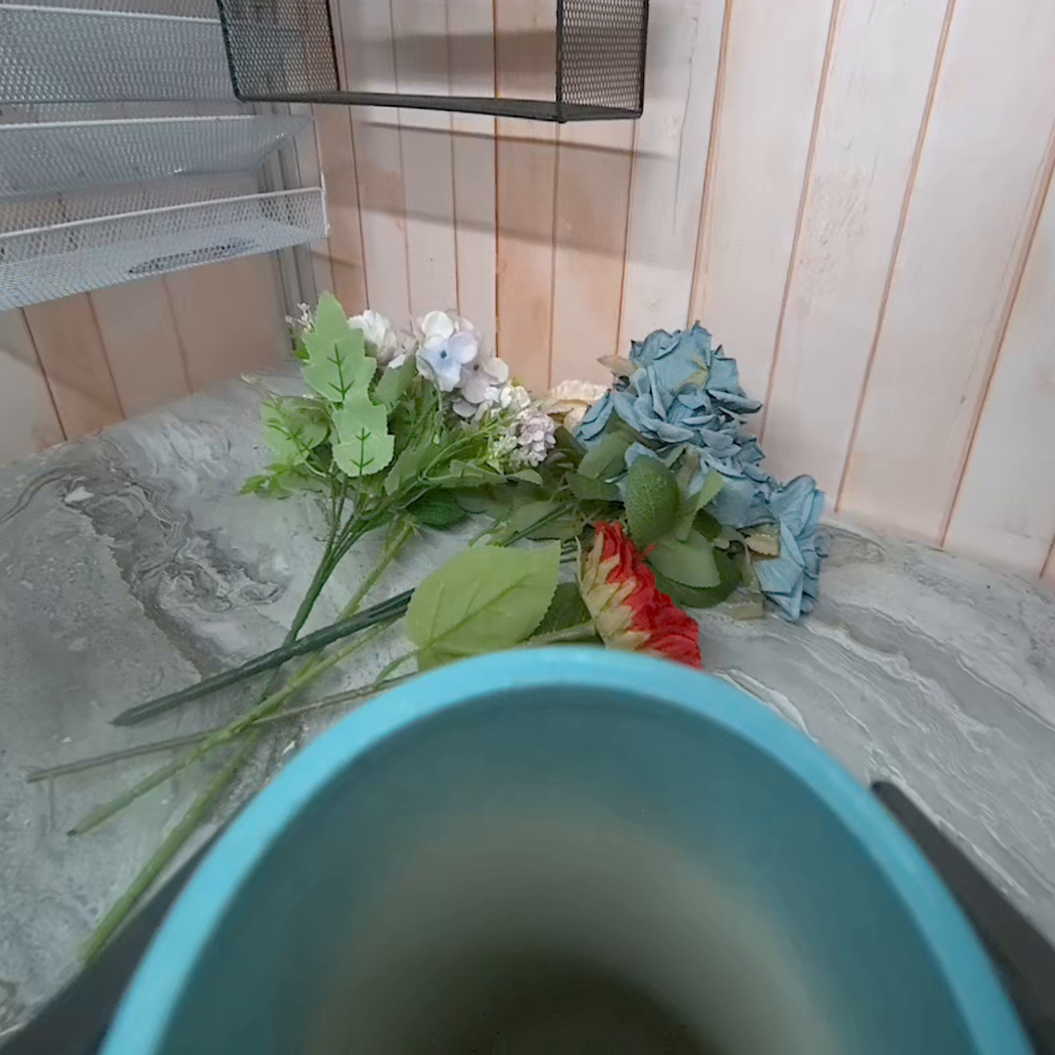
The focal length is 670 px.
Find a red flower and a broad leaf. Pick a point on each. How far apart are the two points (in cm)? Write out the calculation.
Red flower: pixel (642, 621), depth ≈ 33.1 cm
Broad leaf: pixel (481, 605), depth ≈ 35.7 cm
Gap across the image ≈ 8.2 cm
Depth gap = 35.7 - 33.1 = 2.6 cm
Total distance = √(gap across the image² + depth gap²) = √(8.2² + 2.6²) = 8.6 cm
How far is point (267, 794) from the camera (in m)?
0.062
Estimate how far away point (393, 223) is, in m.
0.715
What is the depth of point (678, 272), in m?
0.561
